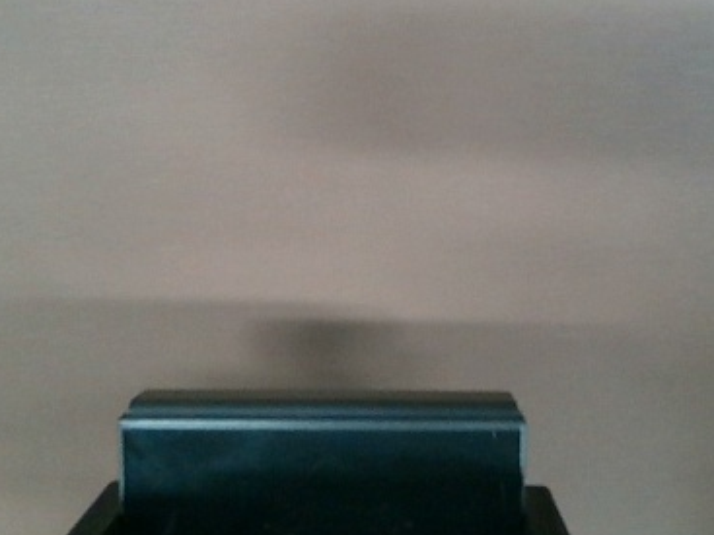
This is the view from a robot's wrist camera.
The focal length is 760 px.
1. In three-dimensional space, how far apart are point (168, 90) and the phone @ (320, 520)? Give it in mm. Just the number.
97
2. Camera-to-phone @ (320, 520) range? Give it in mm. Just the number.
138
3. depth from camera for point (411, 86)
Give it in mm. Just the number.
167
4. does point (600, 86) exceed 400 millimeters in distance from the camera
Reply YES or NO.
NO
5. does point (168, 90) sit closer to the lens than point (378, 454) does
Reply YES or NO.
NO
